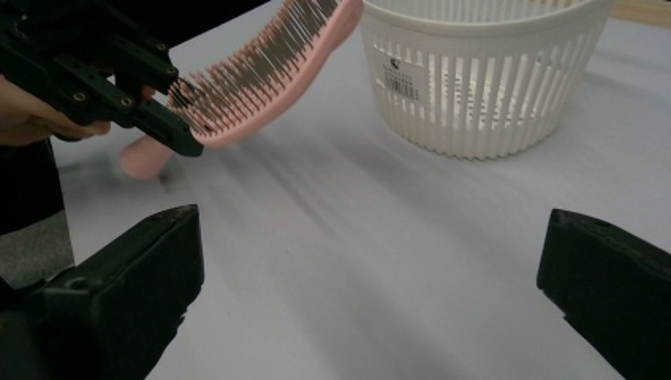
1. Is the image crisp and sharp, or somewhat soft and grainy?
Somewhat soft and grainy
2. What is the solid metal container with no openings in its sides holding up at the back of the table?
It isn't solid metal; it's a slotted plastic-looking basket.
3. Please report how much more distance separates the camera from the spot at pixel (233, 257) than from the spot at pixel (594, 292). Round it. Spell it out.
six inches
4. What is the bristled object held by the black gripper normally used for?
Brushing hair
